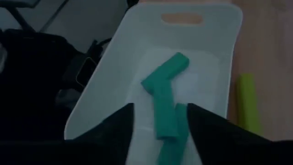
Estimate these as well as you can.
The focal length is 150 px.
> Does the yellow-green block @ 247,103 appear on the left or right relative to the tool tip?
right
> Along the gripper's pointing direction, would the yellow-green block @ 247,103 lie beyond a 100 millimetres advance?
no
